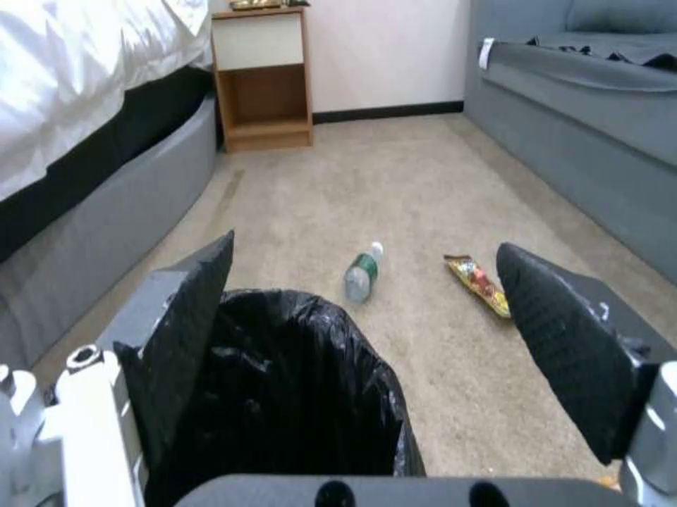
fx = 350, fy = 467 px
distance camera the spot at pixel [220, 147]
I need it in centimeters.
around 161.2 cm
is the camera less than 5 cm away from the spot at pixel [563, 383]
no
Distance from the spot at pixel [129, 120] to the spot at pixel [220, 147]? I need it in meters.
around 0.714 m
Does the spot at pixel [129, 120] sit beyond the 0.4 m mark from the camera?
yes
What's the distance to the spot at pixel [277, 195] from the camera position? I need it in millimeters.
around 1198 mm
